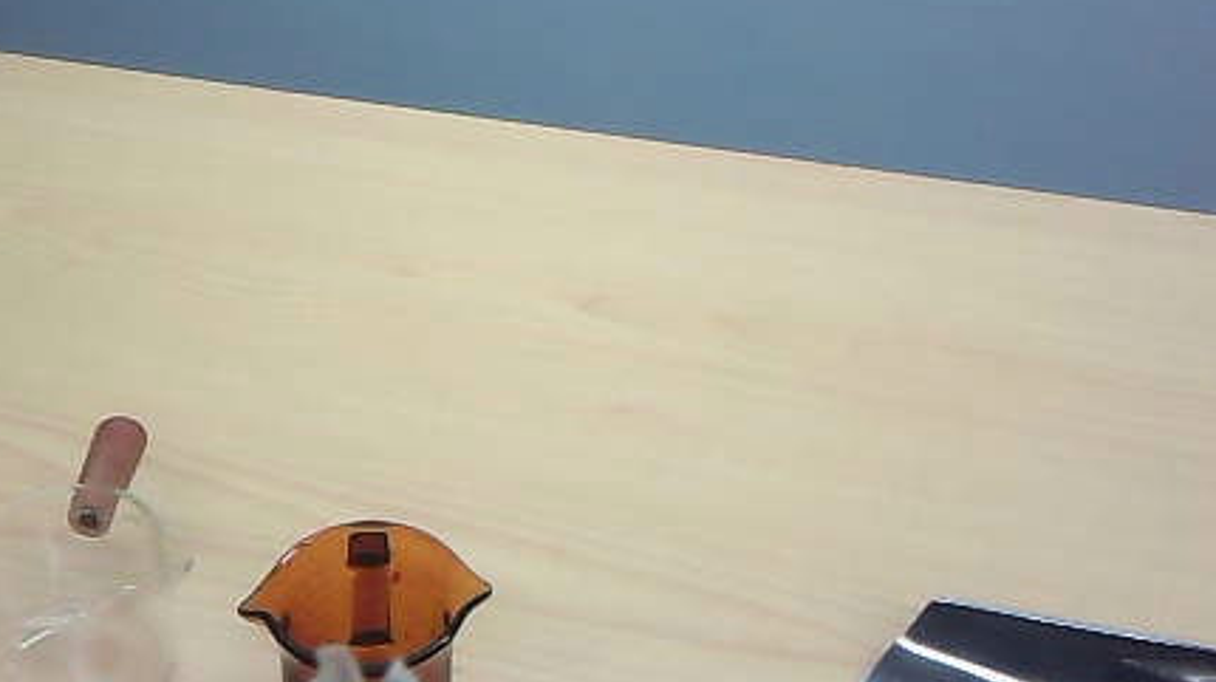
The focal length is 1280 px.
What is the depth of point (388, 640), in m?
0.400
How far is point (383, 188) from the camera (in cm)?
72.8
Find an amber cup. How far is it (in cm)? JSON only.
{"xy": [383, 590], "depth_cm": 39.8}
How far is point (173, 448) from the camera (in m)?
0.522
